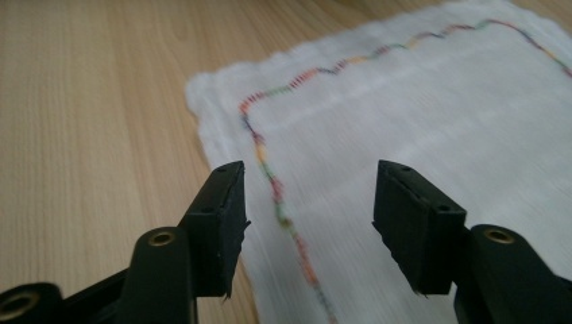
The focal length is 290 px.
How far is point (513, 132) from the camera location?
0.569 ft

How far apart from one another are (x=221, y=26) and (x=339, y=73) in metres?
0.089

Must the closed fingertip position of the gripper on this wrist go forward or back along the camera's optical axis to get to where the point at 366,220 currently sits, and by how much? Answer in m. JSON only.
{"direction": "forward", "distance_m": 0.029}

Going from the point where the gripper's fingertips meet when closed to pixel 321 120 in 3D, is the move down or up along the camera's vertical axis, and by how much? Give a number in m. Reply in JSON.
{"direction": "up", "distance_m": 0.030}

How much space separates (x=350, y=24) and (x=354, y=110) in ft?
0.259

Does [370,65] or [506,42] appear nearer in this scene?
[370,65]

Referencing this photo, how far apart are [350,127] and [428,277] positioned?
10.8 cm

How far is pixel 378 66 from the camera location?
7.60 inches

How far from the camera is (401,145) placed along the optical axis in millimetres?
164

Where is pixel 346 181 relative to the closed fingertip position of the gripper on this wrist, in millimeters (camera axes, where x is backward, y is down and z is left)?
(-38, 4, -22)

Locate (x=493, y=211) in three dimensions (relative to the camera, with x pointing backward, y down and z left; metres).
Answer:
(-0.148, 0.025, -0.105)

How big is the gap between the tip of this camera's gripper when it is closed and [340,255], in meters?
0.044

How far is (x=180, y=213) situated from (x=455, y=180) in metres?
0.142

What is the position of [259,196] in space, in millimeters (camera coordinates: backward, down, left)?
(-144, 17, 13)

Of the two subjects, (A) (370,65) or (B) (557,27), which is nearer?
(A) (370,65)

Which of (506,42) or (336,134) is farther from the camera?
(506,42)

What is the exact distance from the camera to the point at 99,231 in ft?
0.431

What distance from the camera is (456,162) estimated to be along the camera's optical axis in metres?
0.161

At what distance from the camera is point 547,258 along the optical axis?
0.137 meters

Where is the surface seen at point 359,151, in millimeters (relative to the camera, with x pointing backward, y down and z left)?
(-160, -5, -40)

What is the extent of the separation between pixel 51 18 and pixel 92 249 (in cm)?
17.0

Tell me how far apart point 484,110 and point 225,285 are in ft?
0.615

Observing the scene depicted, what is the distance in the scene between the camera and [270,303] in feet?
0.399

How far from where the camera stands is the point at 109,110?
164 millimetres

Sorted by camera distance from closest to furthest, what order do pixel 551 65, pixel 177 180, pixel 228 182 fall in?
pixel 228 182 < pixel 177 180 < pixel 551 65

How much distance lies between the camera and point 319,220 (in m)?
0.140

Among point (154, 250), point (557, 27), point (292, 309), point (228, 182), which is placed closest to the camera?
point (154, 250)
